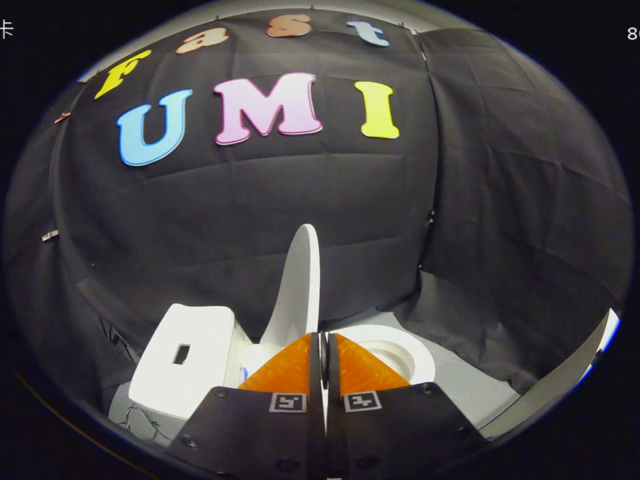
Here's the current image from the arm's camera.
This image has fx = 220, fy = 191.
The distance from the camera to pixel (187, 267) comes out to 77.9 cm.
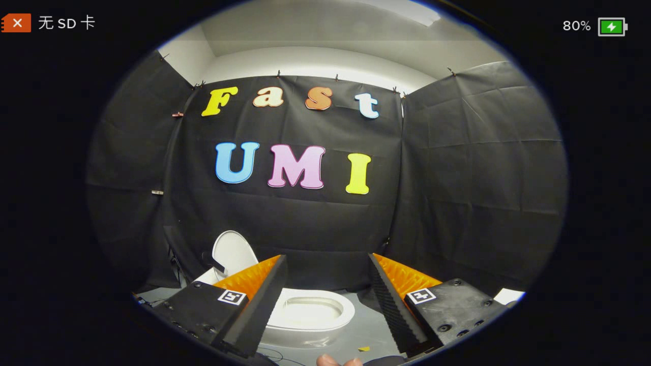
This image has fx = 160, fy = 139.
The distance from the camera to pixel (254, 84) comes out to 104.2 cm.
